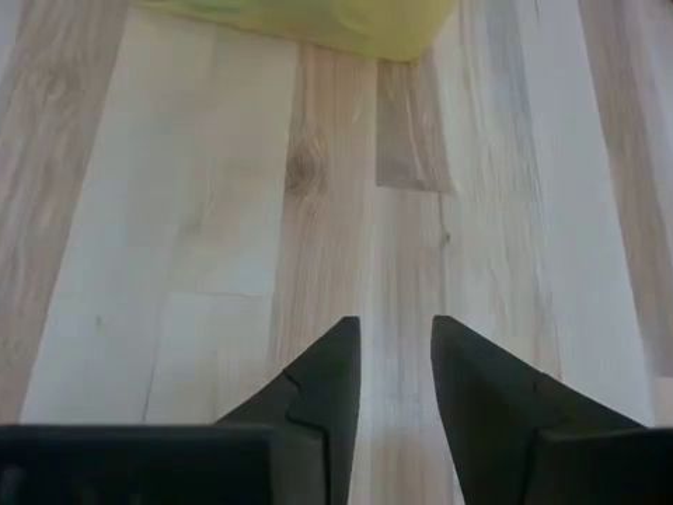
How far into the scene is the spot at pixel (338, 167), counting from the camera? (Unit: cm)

Around 22.3 cm.

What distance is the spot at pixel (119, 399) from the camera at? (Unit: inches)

6.9 in.

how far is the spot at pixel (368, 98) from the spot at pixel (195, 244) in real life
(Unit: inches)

4.6 in

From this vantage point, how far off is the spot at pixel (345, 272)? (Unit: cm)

Its depth is about 20.5 cm.

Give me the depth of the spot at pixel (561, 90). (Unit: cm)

The spot at pixel (561, 90) sits about 26.1 cm away.

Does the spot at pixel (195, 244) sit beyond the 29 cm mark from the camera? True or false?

False

